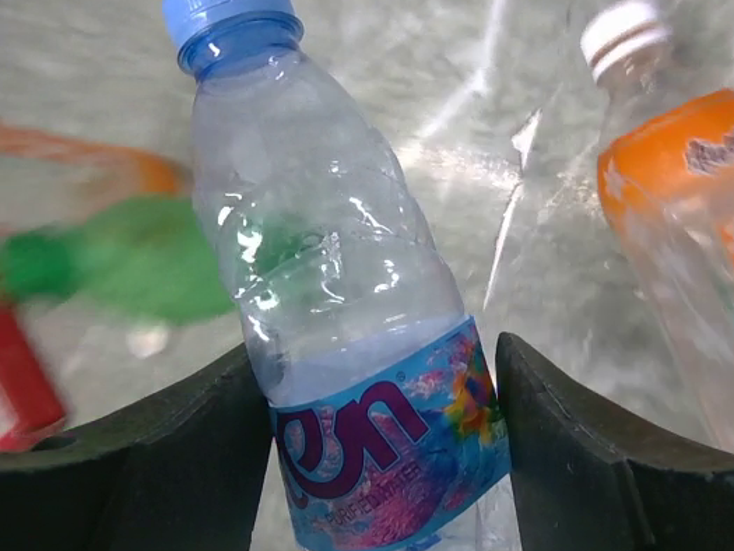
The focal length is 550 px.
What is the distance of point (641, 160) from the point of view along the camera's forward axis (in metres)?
0.183

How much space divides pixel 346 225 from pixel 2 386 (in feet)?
1.468

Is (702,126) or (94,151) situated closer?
(702,126)

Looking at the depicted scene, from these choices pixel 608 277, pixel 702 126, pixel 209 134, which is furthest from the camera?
pixel 608 277

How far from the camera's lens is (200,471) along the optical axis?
0.096m

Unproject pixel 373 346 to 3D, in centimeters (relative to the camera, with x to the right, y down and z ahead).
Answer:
(0.2, 1.5, 11.6)

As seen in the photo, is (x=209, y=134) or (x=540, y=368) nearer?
(x=540, y=368)

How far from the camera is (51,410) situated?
460 millimetres

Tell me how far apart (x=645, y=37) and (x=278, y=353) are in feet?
0.578

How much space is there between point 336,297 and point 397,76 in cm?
21.2

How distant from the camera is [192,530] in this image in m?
0.092

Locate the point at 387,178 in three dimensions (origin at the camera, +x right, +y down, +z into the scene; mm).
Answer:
(5, -23, 130)

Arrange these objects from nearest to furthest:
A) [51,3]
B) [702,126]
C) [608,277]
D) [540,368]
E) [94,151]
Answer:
[540,368] < [702,126] < [608,277] < [94,151] < [51,3]

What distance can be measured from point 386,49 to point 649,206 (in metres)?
0.175

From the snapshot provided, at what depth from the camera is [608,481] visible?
6.3cm

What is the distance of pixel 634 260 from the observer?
0.657ft

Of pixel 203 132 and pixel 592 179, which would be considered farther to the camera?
pixel 592 179

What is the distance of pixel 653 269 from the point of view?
19.1 cm

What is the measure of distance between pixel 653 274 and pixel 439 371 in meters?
0.118

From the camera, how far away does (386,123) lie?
30.2 cm

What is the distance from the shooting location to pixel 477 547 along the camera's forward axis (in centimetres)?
12.6

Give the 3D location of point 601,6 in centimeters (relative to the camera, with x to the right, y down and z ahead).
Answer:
(10.7, -12.2, 24.1)
